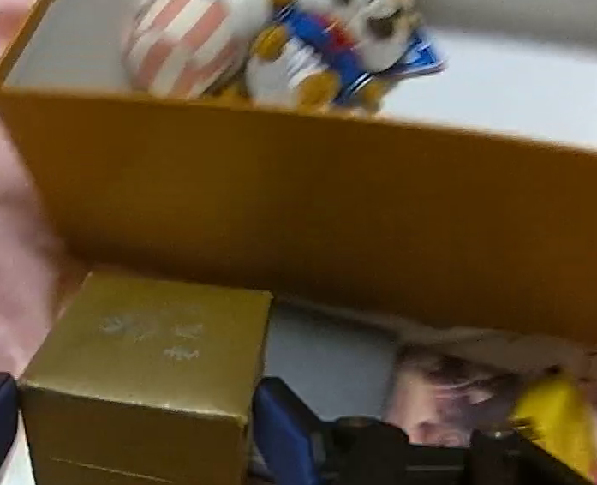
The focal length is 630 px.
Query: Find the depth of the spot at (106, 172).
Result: 246 millimeters
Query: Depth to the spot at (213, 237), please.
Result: 269 millimeters
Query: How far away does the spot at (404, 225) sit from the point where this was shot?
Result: 234 millimeters
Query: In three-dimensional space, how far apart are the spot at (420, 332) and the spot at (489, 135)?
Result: 120 millimeters
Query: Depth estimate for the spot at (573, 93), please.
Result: 357 millimeters
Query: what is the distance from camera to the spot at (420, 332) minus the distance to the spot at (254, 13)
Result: -46 millimeters
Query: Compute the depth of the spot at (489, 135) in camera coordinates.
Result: 189 millimeters
